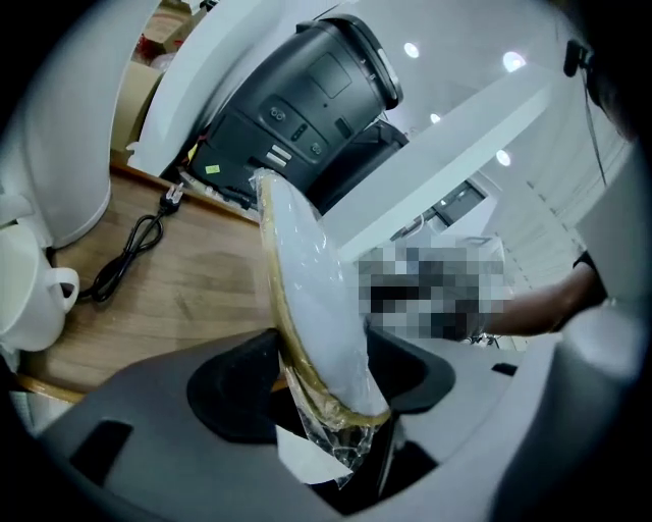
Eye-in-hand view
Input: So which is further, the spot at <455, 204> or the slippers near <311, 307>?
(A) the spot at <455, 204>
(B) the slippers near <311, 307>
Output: (A)
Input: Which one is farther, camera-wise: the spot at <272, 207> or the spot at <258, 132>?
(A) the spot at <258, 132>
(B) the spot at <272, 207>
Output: (A)
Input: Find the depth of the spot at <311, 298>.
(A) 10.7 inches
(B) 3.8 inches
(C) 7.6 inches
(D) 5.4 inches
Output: (B)
